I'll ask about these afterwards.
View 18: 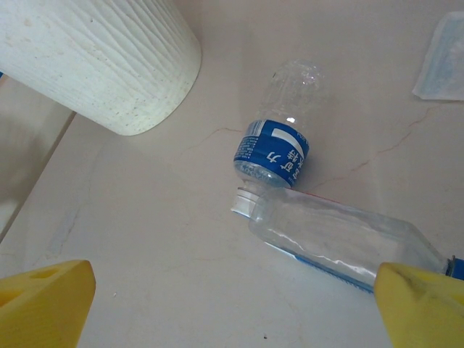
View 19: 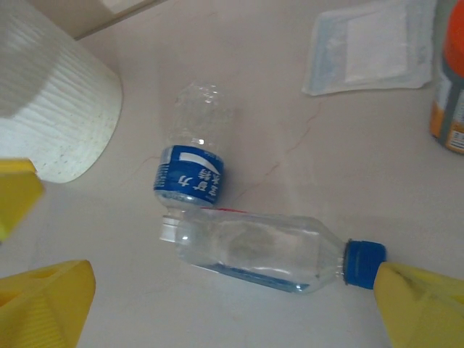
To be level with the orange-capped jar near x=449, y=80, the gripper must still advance nine centimetres.
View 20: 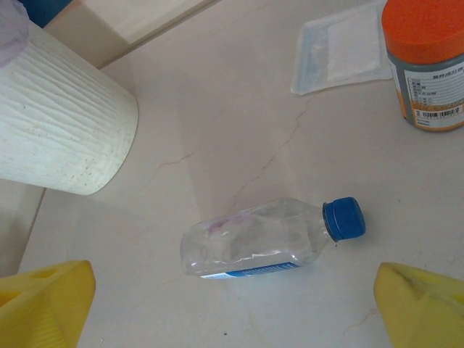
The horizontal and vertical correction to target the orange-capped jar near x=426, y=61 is eleven centimetres to the right and six centimetres up.
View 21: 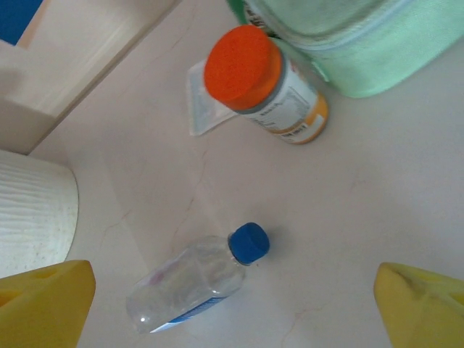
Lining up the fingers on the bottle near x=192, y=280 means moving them four centimetres to the left and twelve centimetres down.
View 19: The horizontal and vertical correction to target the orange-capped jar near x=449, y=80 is eleven centimetres to the right and five centimetres up.
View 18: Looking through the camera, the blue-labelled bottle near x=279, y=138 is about twenty-five centimetres away.
